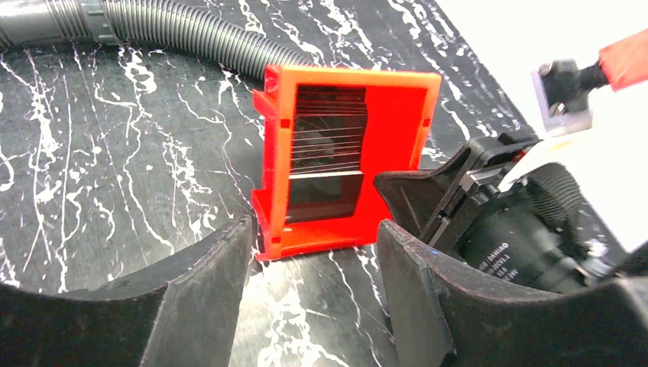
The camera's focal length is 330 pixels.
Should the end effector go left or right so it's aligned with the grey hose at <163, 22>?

left

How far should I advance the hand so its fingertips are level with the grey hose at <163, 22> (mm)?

269

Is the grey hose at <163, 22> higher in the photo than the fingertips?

yes

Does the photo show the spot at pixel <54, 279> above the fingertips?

no

